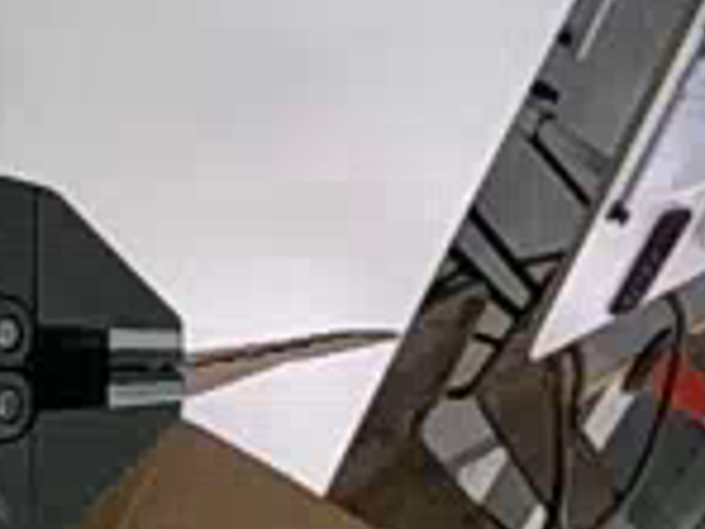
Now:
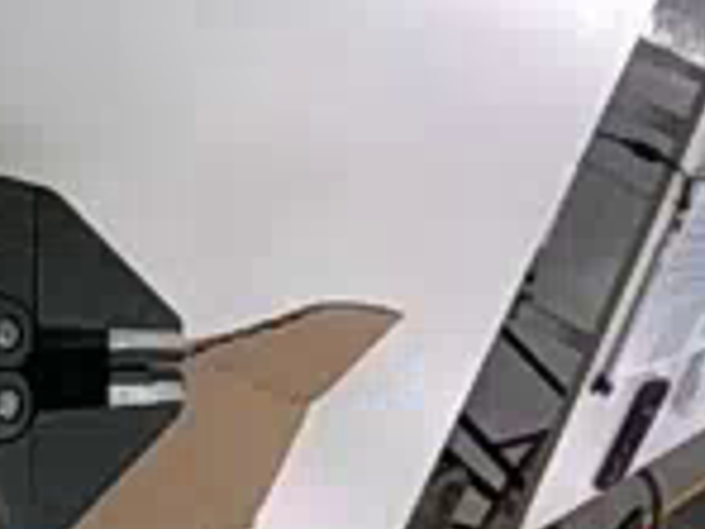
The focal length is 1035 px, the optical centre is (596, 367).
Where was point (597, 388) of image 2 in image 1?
[614, 216]
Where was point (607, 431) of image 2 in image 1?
[623, 259]
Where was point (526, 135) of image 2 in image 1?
out of view
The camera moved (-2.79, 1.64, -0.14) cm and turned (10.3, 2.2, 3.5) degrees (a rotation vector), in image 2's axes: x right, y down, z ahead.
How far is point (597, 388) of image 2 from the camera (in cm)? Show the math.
Same point in image 1: (614, 216)
Lens distortion: small
Corrected for the turn = (614, 216) rotated by (-10.3, -2.2, -3.5) degrees = (571, 403)
Disparity in x = 571 - 597 = -26 px
Pixels from centre = 571 - 596 = -25 px
Depth = (focal length * move right - pixels from centre * move ahead) / disparity = (1035 * (-2.79) - (-25) * (-0.14)) / (-26) = (-2887.65 - 3.5) / (-26) = -2891.15 / (-26) = 111.2 cm
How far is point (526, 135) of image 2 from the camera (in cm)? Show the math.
Same point in image 1: out of view, so can't triangulate
Depth ~ 47.6 cm
